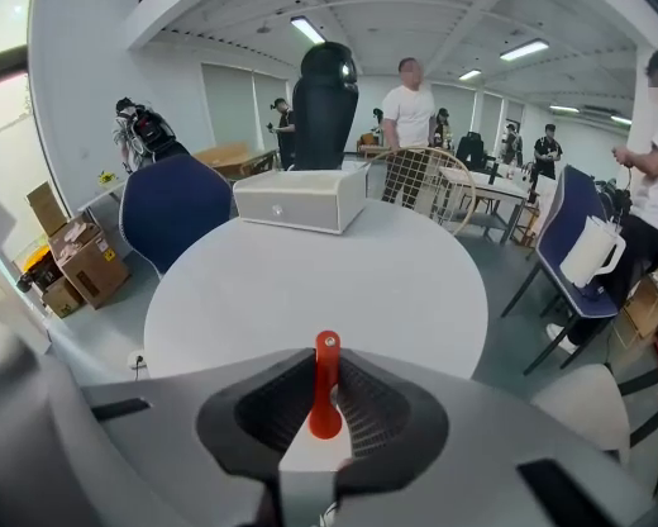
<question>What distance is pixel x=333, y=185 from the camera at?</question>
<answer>approximately 11.4 in</answer>
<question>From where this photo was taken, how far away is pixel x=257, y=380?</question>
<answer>approximately 2.6 in</answer>
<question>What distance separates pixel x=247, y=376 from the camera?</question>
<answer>approximately 2.6 in</answer>
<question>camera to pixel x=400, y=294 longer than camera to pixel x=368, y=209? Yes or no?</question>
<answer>no</answer>
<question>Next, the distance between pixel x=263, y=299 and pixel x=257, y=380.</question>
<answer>approximately 6.5 in</answer>
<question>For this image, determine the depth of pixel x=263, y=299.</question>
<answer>approximately 8.8 in</answer>
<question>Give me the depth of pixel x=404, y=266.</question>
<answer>approximately 9.6 in</answer>
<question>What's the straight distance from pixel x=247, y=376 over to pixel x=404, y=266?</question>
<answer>approximately 8.9 in</answer>
